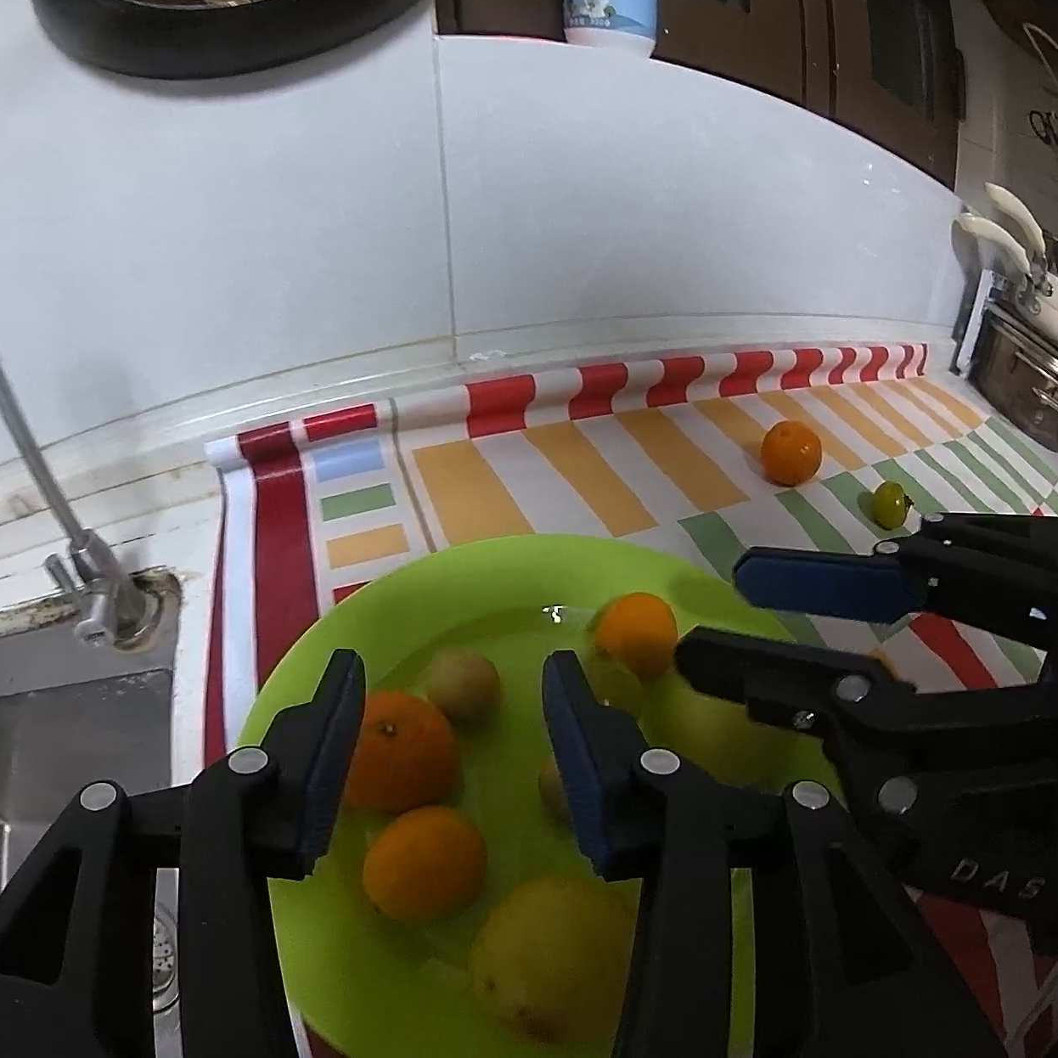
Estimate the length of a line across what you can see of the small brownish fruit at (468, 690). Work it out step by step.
Physical size ≈ 2.8 cm
Opposite edges: (435, 657), (491, 712)
Size in the image = √((491 − 435)² + (712 − 657)²) = 78 px
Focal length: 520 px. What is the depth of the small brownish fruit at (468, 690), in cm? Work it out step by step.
Depth = focal length × physical size / size in the image = 520 × 2.8 / 78 = 18.7 cm
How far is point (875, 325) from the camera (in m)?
0.379
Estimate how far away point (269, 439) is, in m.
0.279
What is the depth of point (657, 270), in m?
0.301
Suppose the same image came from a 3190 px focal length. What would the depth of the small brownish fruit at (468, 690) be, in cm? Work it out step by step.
Depth = focal length × physical size / size in the image = 3190 × 2.8 / 78 = 114.5 cm
